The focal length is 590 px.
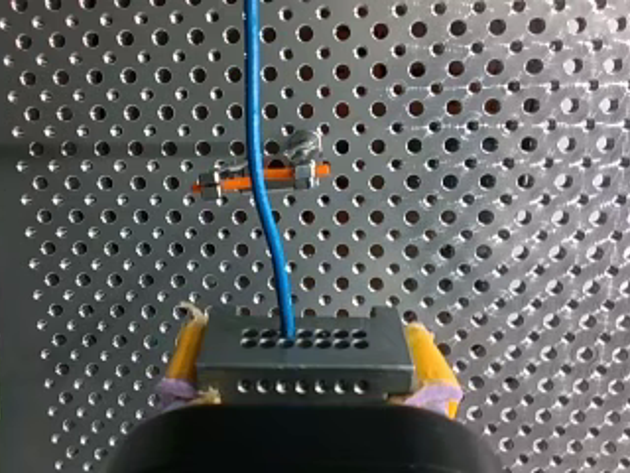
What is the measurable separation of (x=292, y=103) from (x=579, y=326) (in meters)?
0.20

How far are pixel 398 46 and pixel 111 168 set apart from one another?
0.17m

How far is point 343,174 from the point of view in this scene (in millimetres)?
331

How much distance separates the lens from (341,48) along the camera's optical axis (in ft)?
1.04

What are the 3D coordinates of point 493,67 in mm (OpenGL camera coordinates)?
(94, 88, -319)

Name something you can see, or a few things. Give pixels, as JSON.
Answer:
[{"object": "blue cable", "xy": [254, 119]}, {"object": "dark grey connector block", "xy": [306, 373]}]

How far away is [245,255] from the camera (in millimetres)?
348

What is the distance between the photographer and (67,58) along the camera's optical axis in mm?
331

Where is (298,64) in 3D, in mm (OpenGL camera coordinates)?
(-9, 92, -321)

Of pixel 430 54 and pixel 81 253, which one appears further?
pixel 81 253

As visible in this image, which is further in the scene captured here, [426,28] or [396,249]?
[396,249]

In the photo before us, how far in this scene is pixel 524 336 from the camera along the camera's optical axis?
13.36 inches

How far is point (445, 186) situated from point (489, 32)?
0.266ft

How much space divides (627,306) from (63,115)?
33.4cm

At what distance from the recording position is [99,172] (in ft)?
1.12

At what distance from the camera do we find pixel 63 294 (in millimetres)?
360

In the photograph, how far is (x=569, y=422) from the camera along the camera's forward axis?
347 mm
